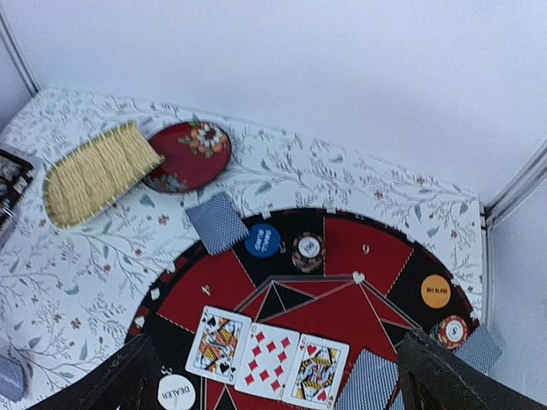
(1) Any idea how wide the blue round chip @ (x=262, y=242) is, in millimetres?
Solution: About 48mm
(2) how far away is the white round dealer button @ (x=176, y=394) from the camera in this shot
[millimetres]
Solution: About 273mm
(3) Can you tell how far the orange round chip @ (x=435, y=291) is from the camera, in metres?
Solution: About 0.349m
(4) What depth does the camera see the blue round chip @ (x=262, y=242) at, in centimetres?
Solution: About 38.3cm
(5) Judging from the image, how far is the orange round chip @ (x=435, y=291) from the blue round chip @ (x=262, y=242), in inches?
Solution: About 9.9in
